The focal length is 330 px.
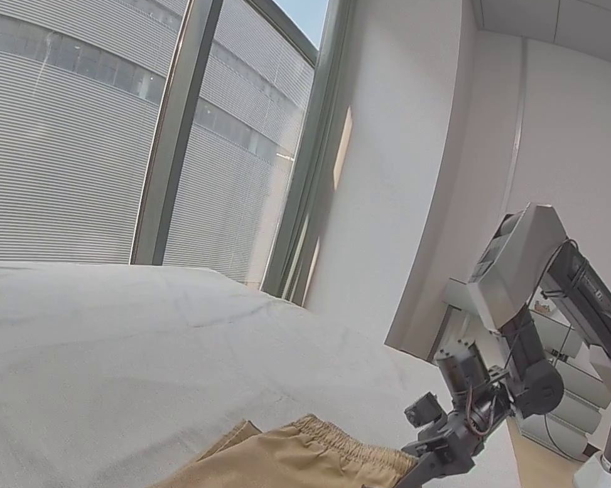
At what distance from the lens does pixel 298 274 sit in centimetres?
226.4

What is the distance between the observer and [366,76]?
232.3 cm

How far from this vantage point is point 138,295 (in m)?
0.852

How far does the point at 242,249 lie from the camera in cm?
208.1

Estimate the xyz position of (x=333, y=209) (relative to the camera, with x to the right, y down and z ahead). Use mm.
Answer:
(195, -239, 2349)

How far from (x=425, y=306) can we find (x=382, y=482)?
234.0 cm

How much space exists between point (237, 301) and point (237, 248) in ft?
2.978

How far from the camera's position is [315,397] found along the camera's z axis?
0.557 metres

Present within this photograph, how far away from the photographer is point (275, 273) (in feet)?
7.179

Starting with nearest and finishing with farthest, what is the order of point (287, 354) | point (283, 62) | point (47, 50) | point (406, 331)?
point (287, 354) → point (47, 50) → point (283, 62) → point (406, 331)

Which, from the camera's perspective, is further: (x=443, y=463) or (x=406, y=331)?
(x=406, y=331)

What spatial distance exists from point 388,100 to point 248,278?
4.986ft

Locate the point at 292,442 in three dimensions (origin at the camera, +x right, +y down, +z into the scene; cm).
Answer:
(-0.3, 22.8, 33.8)

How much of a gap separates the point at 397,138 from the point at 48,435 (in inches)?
91.54

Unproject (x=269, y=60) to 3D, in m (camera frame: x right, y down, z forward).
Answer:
(-0.158, -1.139, 1.984)

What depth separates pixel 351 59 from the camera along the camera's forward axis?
7.792ft

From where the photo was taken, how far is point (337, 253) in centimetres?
229.3

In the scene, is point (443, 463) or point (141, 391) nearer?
point (443, 463)

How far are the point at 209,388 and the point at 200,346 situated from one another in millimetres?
174

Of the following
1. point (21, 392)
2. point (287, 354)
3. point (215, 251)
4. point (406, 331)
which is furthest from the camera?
point (406, 331)

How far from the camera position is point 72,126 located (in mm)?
1068

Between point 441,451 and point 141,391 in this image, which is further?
point 141,391

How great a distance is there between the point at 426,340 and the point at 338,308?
786 millimetres
